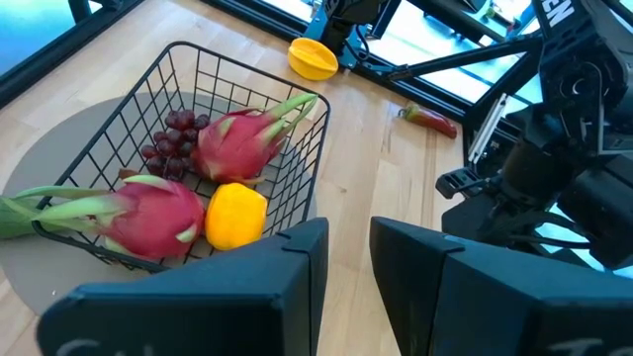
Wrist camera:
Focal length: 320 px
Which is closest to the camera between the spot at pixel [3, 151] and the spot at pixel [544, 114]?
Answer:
the spot at pixel [544, 114]
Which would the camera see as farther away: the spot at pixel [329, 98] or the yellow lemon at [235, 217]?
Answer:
the spot at pixel [329, 98]
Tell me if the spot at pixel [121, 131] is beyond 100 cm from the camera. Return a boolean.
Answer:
false
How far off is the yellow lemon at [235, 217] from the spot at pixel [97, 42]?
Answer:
42.5 cm
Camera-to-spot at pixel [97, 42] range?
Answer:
53.1 cm
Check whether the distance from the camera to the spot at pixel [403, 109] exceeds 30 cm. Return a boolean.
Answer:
true
